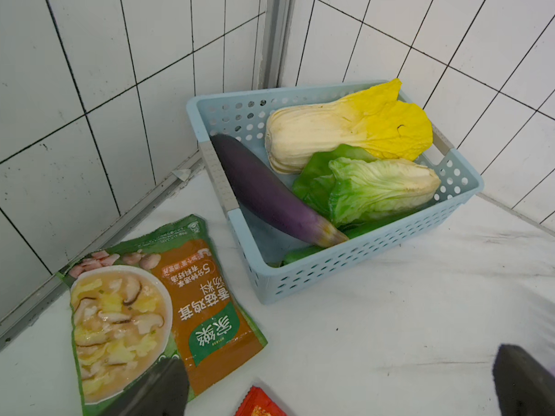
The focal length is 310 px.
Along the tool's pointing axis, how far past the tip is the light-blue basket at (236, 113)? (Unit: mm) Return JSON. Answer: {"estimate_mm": 293}
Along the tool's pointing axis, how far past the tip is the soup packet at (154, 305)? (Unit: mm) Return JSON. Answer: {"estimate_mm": 125}
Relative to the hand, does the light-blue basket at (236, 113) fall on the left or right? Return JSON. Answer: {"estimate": "left"}
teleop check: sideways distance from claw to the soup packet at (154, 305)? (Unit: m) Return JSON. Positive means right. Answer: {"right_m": -0.139}
